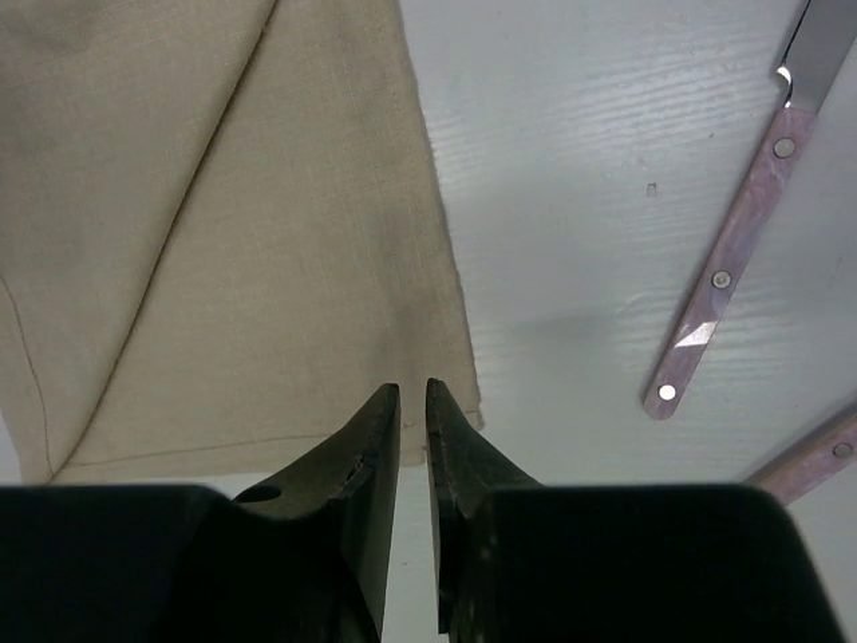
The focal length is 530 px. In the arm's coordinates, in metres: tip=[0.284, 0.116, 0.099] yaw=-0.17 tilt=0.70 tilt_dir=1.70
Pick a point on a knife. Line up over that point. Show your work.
Knife: at (822, 39)
Spot straight below the gripper: (462, 334)
Error right in the picture ≈ 0.118 m
Error up in the picture ≈ 0.101 m
Picture right, in the arm's axes = (cos(yaw), sin(yaw)) = (cos(-0.17), sin(-0.17)) = (0.986, -0.169)
Picture up, in the arm's axes = (-sin(yaw), cos(yaw)) = (0.169, 0.986)
Move = error right * picture right + error up * picture up = 0.118 * (0.986, -0.169) + 0.101 * (0.169, 0.986) = (0.133, 0.080) m
Target = tip + move = (0.284, 0.116) + (0.133, 0.080) = (0.417, 0.196) m
Distance to move = sqrt(0.133^2 + 0.080^2) = 0.155 m
Already lined up (within 0.02 m)? 0.155 >= 0.02, so no
